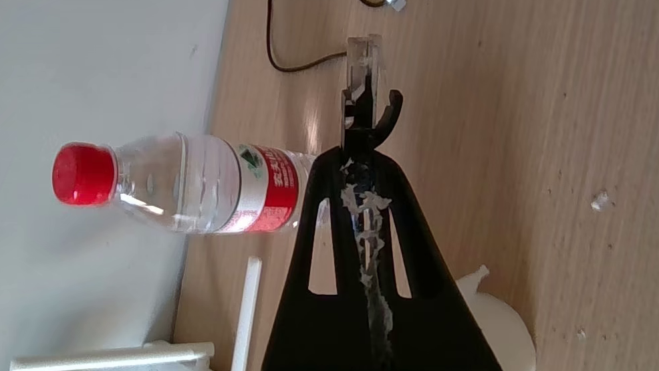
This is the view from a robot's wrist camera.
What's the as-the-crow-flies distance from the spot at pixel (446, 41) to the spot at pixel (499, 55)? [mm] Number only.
44
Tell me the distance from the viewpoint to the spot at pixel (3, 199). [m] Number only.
0.360
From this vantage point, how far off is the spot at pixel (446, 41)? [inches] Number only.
13.2
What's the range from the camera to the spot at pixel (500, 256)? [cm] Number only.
30.1
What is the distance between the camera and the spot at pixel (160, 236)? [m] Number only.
0.480
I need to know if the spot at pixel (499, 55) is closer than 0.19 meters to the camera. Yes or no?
no
